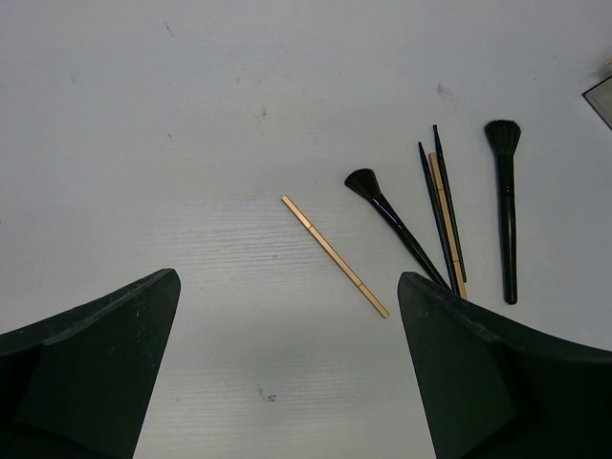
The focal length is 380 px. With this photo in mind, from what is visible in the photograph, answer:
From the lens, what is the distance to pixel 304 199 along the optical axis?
1.209ft

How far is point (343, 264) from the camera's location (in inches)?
14.13

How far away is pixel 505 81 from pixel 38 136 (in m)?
0.49

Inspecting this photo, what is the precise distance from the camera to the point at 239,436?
331 mm

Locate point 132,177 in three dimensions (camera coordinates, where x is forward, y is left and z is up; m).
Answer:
(0.360, 0.165, 0.056)

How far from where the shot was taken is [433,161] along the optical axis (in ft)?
1.25

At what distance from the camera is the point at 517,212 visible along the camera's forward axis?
382 millimetres

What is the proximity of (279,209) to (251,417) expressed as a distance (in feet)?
0.63

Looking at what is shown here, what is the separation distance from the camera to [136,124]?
0.37 metres

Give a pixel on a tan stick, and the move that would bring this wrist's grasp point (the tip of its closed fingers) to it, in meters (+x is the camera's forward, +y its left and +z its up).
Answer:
[335,256], offset (0.210, -0.037, -0.004)

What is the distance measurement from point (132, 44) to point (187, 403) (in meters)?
0.36

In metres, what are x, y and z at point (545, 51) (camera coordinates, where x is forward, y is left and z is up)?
(0.413, -0.272, 0.206)

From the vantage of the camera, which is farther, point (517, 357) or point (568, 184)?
point (568, 184)

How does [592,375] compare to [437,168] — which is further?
[437,168]

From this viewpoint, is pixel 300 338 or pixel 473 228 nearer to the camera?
pixel 300 338

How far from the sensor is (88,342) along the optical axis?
0.288 ft

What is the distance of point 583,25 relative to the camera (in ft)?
1.38

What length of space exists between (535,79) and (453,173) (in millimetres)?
149
